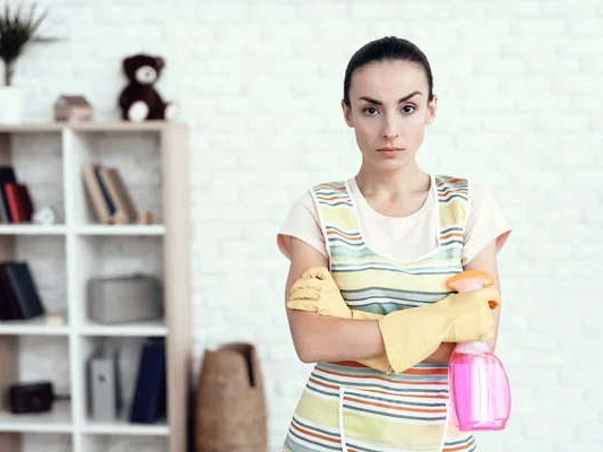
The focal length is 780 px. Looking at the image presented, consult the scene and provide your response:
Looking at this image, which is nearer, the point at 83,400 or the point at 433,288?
the point at 433,288

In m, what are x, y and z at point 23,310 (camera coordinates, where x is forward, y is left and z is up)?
(3.06, 1.10, -0.33)

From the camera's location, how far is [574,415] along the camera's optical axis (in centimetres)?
309

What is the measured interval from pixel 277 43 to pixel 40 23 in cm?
97

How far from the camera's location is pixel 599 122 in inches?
118

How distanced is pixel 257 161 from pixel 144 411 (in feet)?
3.53

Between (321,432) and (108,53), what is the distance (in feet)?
7.31

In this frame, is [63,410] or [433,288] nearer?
[433,288]

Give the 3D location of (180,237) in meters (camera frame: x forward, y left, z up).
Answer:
(3.04, 0.47, -0.05)

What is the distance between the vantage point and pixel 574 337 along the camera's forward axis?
3.07 metres

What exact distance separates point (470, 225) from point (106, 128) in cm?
186

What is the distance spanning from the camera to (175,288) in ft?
9.71

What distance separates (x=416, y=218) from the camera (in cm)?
139

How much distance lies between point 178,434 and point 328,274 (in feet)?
6.06

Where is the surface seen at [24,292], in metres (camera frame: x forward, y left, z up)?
(3.09, 1.10, -0.26)

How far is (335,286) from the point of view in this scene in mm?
1375

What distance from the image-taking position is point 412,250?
1.37 metres

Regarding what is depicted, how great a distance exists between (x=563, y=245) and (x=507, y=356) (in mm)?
487

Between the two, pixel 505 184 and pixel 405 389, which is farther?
pixel 505 184

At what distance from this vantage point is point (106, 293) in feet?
9.81

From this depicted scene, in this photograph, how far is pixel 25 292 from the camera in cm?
310
